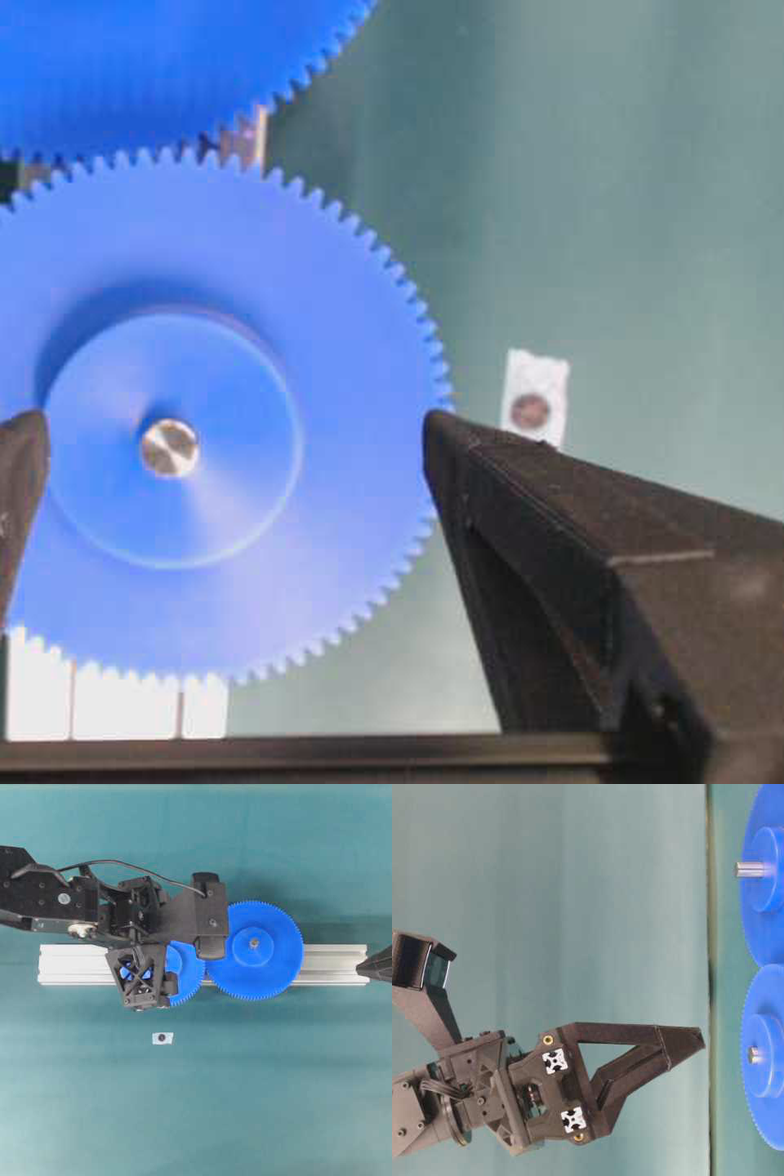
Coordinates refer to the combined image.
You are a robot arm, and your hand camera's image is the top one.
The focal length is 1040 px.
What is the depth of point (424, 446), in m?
0.163
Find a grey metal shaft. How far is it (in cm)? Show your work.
Position in the image: (170, 446)
Endpoints: (170, 418), (170, 478)
Size in the image = 478 - 418 = 60 px
Physical size: about 1.1 cm
Distance from the camera = focal length * physical size / size in the image = 1040 * 1.1 / 60 = 19.1 cm
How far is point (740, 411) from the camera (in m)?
0.302
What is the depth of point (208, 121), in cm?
22.7
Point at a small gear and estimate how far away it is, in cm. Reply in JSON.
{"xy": [174, 411], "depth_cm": 19.1}
